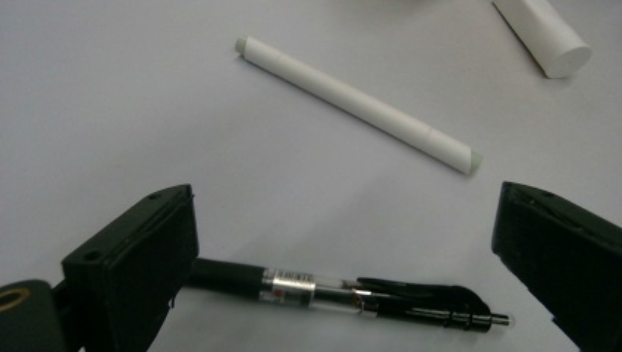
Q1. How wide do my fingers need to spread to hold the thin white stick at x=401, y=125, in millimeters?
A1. 12mm

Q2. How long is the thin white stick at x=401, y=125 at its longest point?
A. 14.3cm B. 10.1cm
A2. A

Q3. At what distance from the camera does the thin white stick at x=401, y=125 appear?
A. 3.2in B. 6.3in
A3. B

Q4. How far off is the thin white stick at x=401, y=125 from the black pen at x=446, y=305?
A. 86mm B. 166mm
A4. A

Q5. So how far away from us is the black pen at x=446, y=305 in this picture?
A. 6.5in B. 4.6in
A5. B

